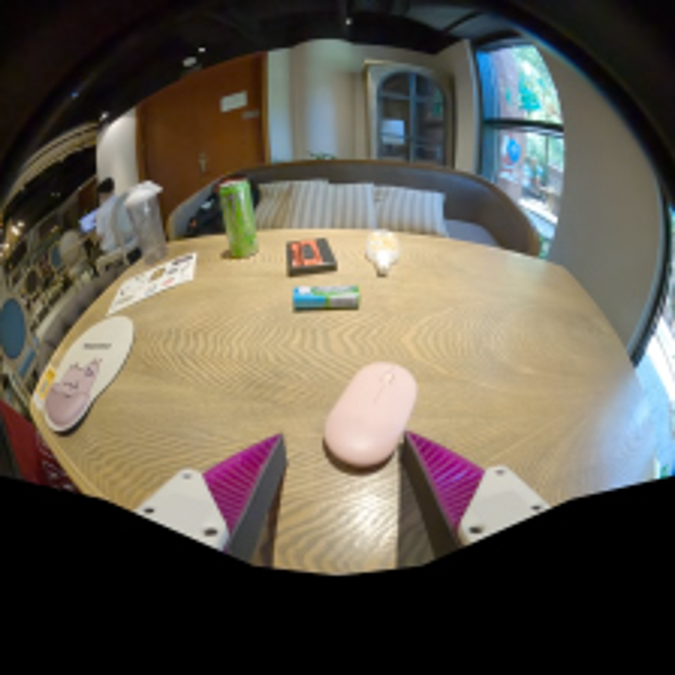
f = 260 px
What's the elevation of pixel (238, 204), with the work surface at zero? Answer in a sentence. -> Its height is 10.9 centimeters.
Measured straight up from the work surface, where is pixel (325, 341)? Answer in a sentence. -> Its height is 0.0 centimeters.
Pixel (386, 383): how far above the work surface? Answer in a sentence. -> Its height is 2.3 centimeters.
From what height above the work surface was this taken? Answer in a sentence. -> The camera is at 20.1 centimeters.
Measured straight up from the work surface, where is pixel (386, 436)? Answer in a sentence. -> Its height is 2.4 centimeters.
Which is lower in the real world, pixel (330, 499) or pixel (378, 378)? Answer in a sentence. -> It's pixel (330, 499).
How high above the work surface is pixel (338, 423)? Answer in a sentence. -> It's 2.4 centimeters up.
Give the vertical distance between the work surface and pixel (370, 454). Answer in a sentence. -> Its height is 2.2 centimeters.
